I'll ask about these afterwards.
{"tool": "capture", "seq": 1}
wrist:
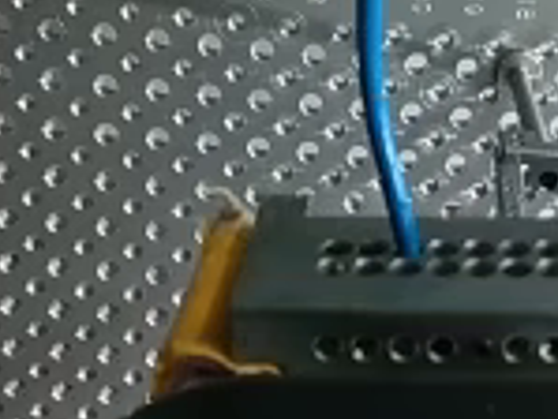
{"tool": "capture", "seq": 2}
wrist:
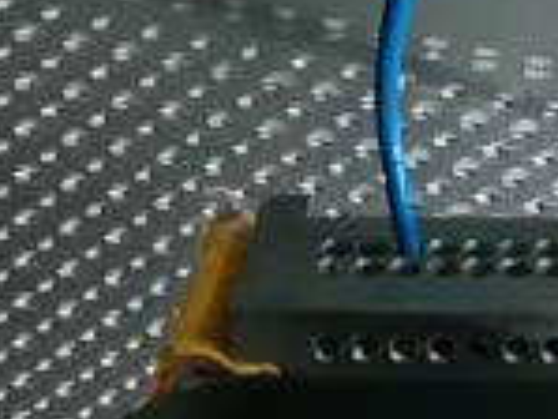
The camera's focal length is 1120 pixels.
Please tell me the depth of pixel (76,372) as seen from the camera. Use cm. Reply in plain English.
The distance between the camera and pixel (76,372) comes out to 51.7 cm.
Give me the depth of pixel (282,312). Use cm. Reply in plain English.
The camera depth at pixel (282,312) is 11.1 cm.
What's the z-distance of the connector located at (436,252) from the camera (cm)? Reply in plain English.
Along the camera's viewing axis, the connector located at (436,252) is 11.6 cm out.
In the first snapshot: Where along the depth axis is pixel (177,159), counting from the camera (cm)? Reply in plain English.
The camera is separated from pixel (177,159) by 45.9 cm.
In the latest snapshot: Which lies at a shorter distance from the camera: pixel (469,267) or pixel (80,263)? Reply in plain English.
Between pixel (469,267) and pixel (80,263), the lens is nearest to pixel (469,267).
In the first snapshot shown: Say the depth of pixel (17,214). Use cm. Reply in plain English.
Pixel (17,214) is at a depth of 47.6 cm.
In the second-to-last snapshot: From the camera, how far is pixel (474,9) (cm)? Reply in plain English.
In camera coordinates, pixel (474,9) has a depth of 42.3 cm.
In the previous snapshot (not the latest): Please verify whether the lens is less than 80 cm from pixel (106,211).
yes
